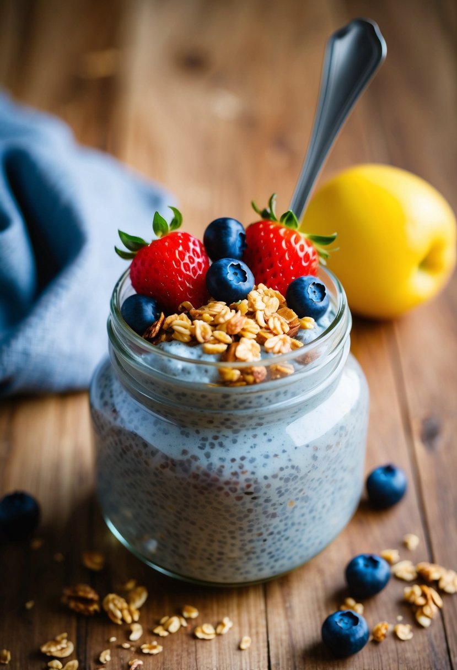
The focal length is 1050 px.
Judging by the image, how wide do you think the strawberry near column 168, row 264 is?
Best guess: 25 millimeters.

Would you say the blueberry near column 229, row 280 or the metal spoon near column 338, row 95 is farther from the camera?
That's the metal spoon.

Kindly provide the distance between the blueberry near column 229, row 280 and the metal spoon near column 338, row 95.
roughly 105 millimeters

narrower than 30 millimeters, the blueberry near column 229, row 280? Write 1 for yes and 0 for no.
1

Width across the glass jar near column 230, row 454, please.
Maybe 80 millimeters.

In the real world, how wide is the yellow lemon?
Close to 61 millimeters.

